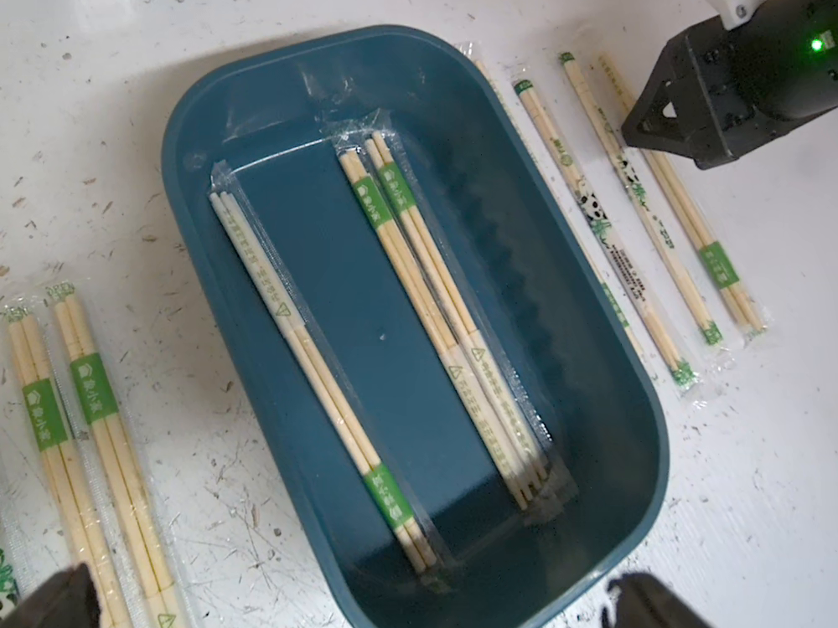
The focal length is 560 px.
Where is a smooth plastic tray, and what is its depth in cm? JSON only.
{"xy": [253, 112], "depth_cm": 27.3}
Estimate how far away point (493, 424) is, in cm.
28.8
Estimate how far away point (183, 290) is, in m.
0.274
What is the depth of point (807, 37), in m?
0.248
